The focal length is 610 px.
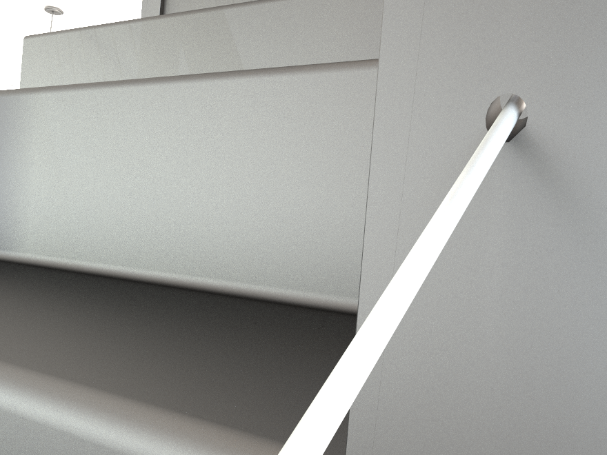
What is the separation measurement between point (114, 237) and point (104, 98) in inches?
4.7

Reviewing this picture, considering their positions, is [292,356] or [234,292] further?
[234,292]

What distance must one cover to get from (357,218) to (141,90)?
224 mm

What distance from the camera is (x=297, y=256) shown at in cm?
42

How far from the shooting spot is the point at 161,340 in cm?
25

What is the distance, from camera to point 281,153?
1.40 ft

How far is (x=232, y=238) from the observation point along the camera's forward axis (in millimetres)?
446

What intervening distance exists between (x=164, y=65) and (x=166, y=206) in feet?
1.34

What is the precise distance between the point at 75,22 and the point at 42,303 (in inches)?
126

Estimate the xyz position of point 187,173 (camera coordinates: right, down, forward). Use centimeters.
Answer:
(-9, -4, 47)

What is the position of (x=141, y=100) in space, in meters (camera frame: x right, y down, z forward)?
(-0.13, -0.10, 0.50)

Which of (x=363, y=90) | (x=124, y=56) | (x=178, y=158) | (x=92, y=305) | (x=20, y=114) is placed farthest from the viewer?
(x=124, y=56)

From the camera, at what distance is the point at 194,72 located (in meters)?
0.80

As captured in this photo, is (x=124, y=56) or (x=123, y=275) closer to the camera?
(x=123, y=275)

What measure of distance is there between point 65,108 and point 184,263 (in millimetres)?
197

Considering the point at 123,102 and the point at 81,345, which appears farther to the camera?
the point at 123,102

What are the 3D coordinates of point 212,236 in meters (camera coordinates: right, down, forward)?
(-0.07, 0.01, 0.45)

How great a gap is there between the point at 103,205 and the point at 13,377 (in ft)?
1.16

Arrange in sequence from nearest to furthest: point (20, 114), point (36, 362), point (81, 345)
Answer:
point (36, 362)
point (81, 345)
point (20, 114)

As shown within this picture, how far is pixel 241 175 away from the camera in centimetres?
44

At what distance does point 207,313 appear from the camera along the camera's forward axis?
336 millimetres

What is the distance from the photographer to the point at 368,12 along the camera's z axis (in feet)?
2.21

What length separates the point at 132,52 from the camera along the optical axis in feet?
2.83
